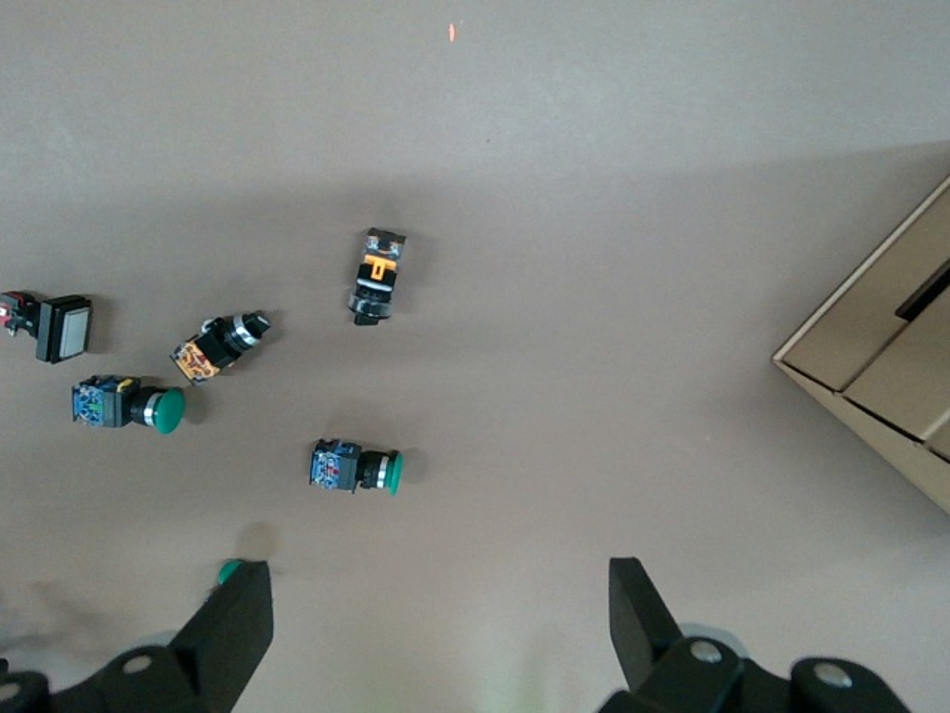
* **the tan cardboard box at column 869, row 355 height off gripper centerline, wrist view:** Up 1.2 inches.
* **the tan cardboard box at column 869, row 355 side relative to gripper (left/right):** Right.
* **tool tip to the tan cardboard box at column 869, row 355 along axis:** 10.6 inches.
